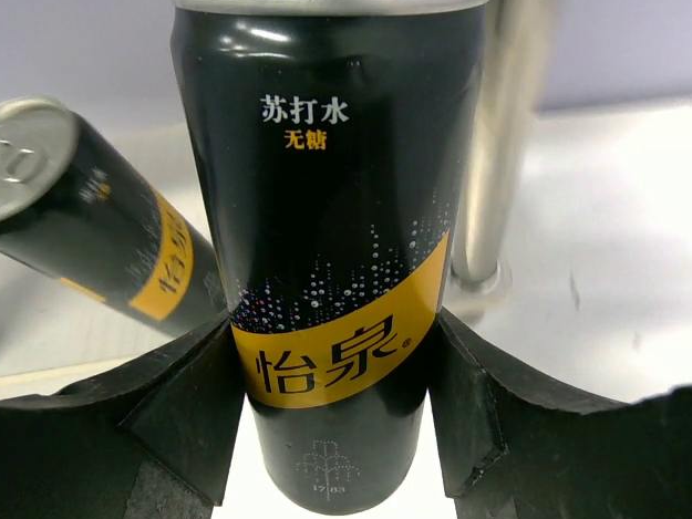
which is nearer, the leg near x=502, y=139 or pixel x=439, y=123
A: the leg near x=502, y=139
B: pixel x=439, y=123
B

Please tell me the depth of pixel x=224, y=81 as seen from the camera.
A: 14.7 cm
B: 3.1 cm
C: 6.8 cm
C

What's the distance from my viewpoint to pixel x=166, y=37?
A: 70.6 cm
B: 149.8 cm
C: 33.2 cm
C

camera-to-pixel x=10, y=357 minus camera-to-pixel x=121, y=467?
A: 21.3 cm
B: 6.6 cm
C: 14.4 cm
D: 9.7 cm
A

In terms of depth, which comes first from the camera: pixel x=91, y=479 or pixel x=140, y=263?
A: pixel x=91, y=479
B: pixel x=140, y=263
A

